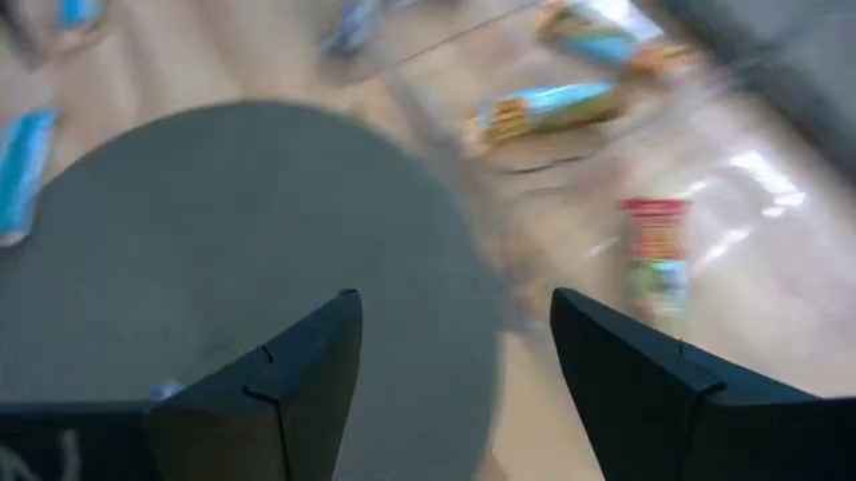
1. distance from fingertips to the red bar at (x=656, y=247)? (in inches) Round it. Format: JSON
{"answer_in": 9}
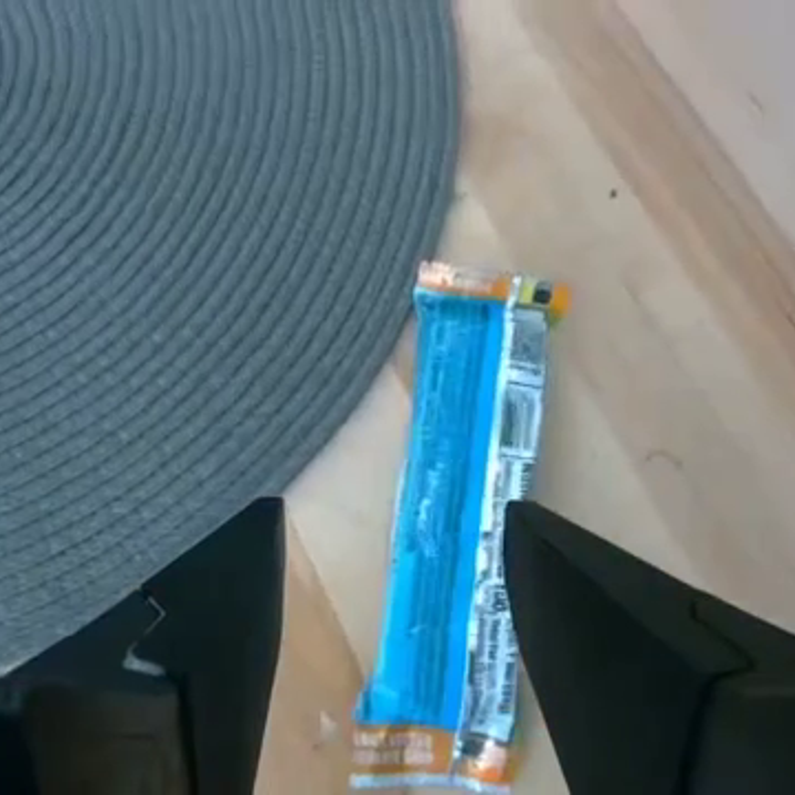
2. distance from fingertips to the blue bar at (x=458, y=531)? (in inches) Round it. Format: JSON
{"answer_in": 3}
